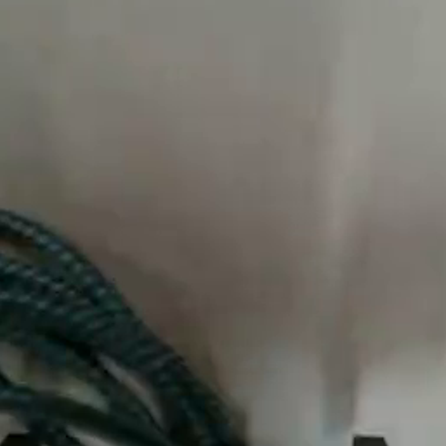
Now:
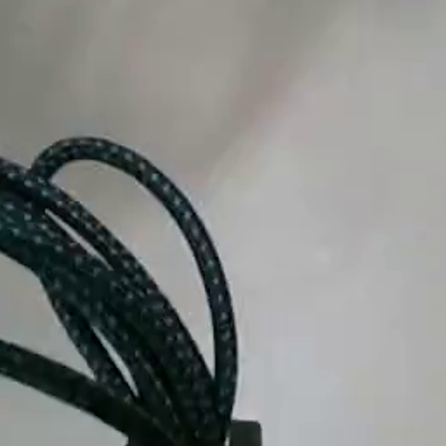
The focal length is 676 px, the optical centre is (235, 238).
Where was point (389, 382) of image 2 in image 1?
out of view
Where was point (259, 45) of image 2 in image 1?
[394, 85]
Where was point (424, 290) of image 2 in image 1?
out of view
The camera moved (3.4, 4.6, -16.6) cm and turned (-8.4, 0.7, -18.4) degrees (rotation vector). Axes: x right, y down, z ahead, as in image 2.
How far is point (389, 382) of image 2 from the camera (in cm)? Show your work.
In image 1: out of view, so can't triangulate
Depth by eye ≈ 34.9 cm
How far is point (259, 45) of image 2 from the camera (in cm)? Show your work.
In image 1: (394, 85)
Lens distortion: small
Without the rotation = (394, 85) rotated by (8.4, -0.7, 18.4) degrees = (449, 39)
Parallax in x = 449 − 259 = 190 px
Pixels from centre = 449 − 235 = 214 px
Depth = (focal length × move right − pixels from centre × move ahead) ÷ parallax = (676 × 3.4 − 214 × (-16.6)) ÷ 190 = (2298.4 − (-3552.4)) ÷ 190 = 5850.8 ÷ 190 = 30.8 cm
